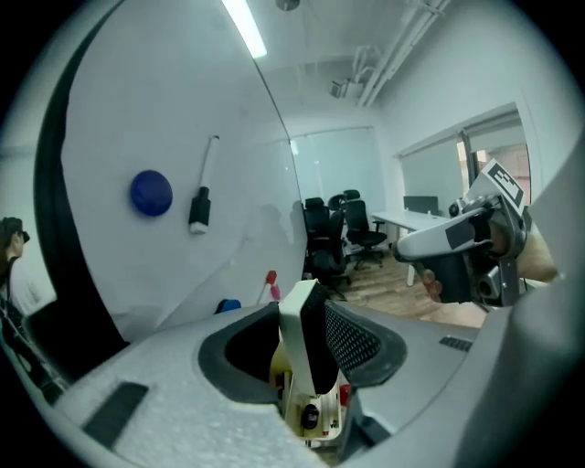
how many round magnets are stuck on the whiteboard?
there's one round magnet on the whiteboard.
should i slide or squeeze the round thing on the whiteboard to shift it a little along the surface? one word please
slide
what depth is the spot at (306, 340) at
9.7 cm.
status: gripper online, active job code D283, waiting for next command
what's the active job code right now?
it's D283
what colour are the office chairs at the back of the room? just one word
black
